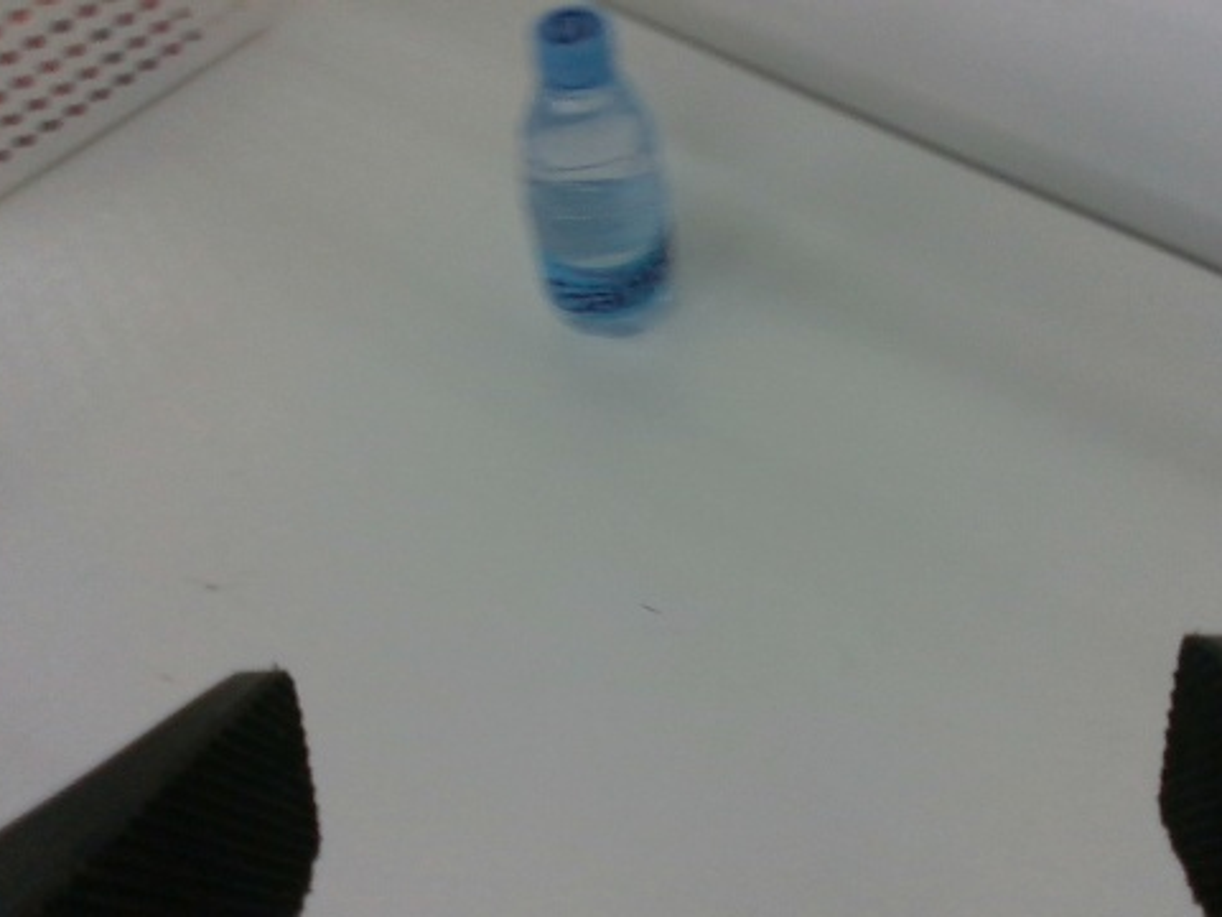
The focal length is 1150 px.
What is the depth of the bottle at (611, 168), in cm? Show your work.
Actual size ≈ 5.9 cm
Edge pixels: (527, 181), (658, 162)
Size in the image = √((658 − 527)² + (181 − 162)²) = 132 px
Depth = focal length × actual size ÷ size in the image = 1150 × 5.9 ÷ 132 = 51.4 cm
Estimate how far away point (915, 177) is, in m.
0.624
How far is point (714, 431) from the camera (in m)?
0.541
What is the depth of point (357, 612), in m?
0.499
